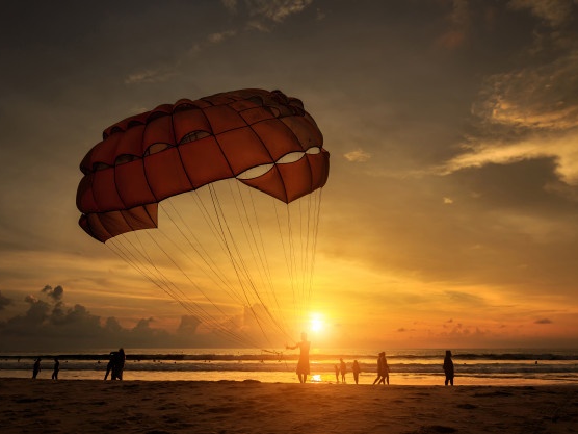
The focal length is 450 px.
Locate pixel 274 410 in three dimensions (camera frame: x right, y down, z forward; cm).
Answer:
(-31, 429, 1001)

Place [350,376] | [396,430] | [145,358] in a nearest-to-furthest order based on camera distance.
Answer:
[396,430] → [350,376] → [145,358]

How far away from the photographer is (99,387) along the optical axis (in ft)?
47.2

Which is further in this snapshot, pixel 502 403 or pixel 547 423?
pixel 502 403

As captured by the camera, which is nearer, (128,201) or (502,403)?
(502,403)

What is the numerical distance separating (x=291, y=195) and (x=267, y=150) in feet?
10.5

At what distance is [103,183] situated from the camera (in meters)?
14.8

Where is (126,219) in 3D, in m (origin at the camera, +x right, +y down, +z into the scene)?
(-6.25, 0.07, 17.49)

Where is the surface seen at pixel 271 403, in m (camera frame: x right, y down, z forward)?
(-0.41, 4.48, 10.87)

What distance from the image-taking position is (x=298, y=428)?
8.27 m

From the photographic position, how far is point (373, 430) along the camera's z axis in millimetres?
7994

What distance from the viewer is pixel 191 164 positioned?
46.5ft

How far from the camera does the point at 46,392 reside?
13243mm

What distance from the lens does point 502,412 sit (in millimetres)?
9635

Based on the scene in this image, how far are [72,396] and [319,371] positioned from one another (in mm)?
38476

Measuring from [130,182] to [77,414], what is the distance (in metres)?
6.96

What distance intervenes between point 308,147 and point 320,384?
25.6 ft

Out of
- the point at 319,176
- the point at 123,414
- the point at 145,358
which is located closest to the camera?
the point at 123,414

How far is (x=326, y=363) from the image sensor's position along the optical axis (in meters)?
60.9

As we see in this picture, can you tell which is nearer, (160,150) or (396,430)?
(396,430)

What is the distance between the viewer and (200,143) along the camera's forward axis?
14278 millimetres

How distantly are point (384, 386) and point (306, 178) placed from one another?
7.82m

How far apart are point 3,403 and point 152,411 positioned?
14.2 ft
